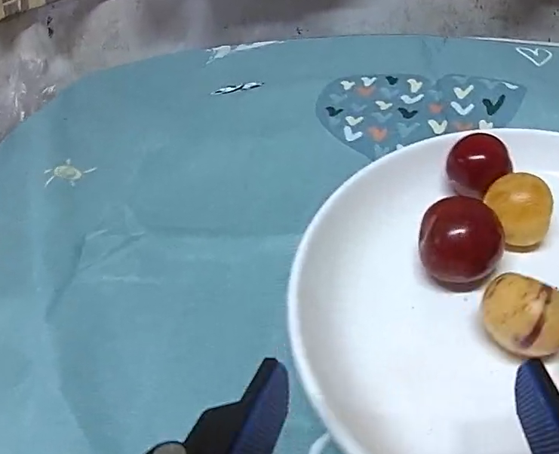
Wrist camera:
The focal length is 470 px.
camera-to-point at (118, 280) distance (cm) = 26
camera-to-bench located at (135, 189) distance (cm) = 33
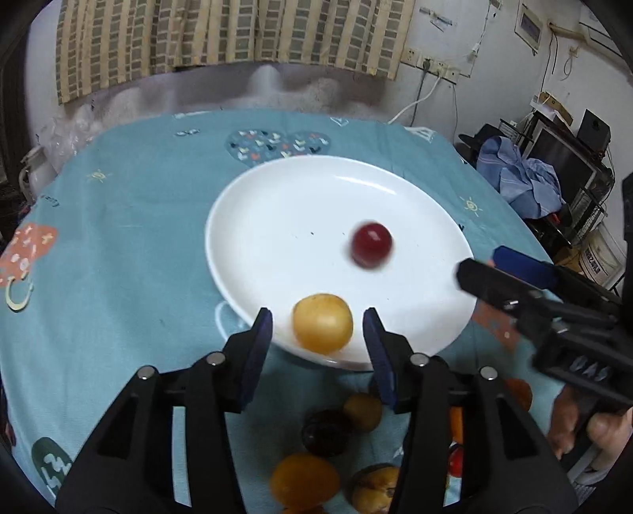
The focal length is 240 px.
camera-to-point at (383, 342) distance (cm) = 9
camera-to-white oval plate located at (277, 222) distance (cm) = 24
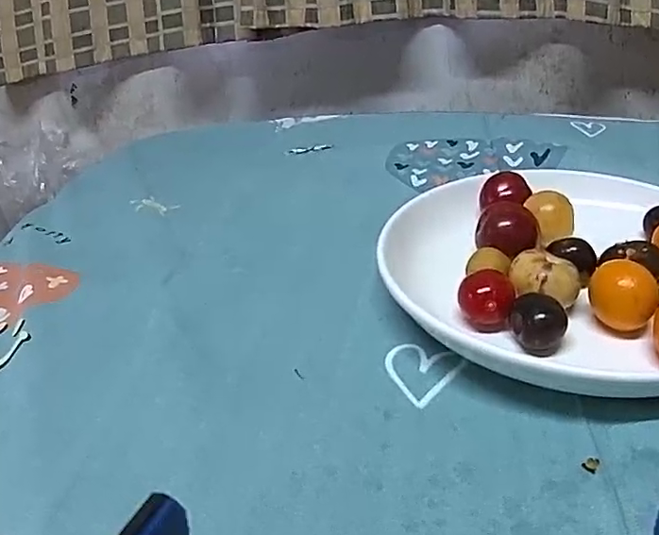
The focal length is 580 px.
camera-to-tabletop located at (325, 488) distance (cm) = 23
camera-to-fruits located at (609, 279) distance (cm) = 28
